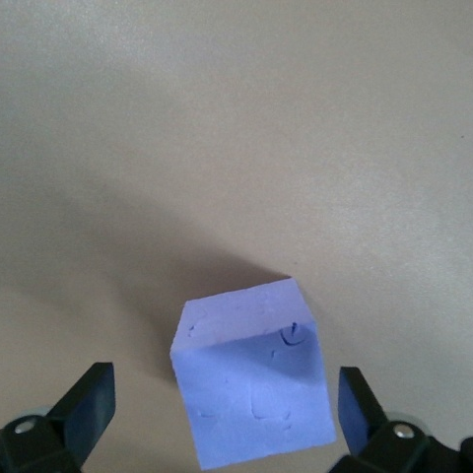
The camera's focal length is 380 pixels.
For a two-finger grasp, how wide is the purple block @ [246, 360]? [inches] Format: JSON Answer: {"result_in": 2.3}
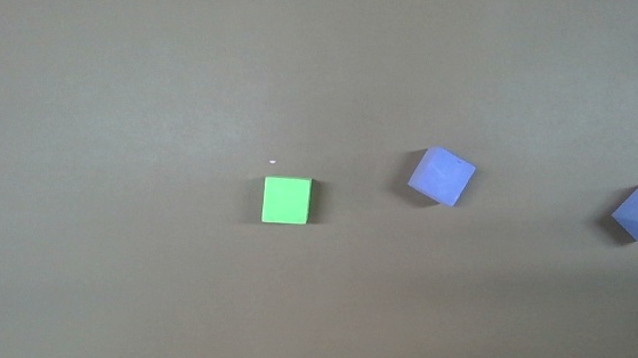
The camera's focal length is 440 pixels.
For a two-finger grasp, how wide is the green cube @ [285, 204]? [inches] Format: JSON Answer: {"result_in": 2.4}
